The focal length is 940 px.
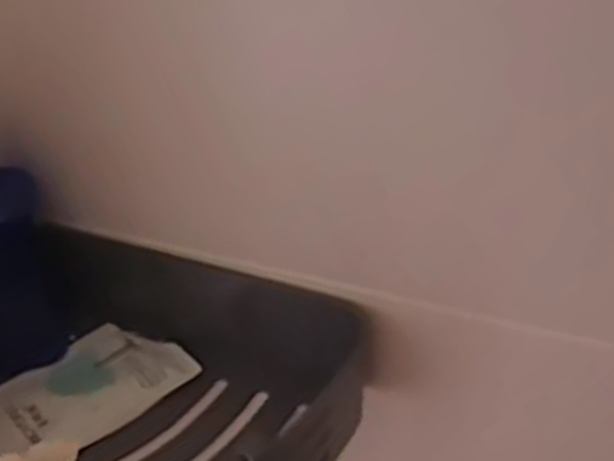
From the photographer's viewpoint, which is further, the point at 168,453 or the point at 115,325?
the point at 115,325

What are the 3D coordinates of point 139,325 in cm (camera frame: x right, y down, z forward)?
(-8.6, 4.9, 47.7)

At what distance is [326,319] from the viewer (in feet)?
1.511

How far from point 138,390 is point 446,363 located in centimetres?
14.4

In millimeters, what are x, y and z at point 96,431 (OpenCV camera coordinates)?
(-97, 93, 430)

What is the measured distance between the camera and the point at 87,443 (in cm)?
42.7

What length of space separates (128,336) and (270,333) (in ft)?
0.240

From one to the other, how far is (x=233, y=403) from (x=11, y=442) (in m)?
0.105

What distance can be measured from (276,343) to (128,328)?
0.079 meters

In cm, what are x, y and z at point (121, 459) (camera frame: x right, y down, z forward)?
(-8.5, 10.5, 42.8)

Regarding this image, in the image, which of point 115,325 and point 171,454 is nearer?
point 171,454

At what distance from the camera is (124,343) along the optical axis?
46.9 centimetres

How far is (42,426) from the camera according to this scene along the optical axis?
0.429 m

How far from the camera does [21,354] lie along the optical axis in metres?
0.464

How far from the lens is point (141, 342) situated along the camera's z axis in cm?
46.9

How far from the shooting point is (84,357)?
1.520 feet

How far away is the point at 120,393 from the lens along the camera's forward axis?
1.448ft

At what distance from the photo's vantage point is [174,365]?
0.455 metres

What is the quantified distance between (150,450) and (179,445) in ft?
0.045

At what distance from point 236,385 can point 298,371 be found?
31 millimetres
